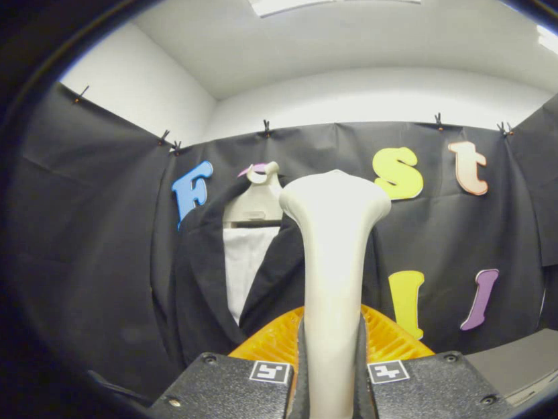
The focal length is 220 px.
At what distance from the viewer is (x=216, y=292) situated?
0.325 meters

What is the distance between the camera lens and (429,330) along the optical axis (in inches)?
19.77

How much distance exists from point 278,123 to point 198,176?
0.487m

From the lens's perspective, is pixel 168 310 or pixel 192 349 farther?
pixel 168 310

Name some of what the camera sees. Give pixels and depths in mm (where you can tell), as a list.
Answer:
- cream-white garment steamer (332, 276)
- white shirt (245, 263): 351 mm
- pale hanger (255, 199)
- black jacket (201, 290): 332 mm

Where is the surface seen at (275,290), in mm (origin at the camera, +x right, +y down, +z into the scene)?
(-10, 138, 307)

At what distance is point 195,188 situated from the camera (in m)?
0.961

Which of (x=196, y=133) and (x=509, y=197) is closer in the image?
(x=509, y=197)

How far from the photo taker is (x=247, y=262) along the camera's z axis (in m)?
0.350

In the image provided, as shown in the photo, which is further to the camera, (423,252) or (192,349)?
(423,252)

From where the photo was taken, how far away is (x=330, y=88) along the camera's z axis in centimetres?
136.7

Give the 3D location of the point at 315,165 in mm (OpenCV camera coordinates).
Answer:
(141, -203, 846)

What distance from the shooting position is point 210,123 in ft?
5.961

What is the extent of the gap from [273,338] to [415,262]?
2.276 ft

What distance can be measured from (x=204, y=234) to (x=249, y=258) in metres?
0.105

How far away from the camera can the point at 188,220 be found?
434mm

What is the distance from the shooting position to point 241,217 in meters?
0.413

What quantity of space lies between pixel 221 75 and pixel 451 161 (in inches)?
79.11
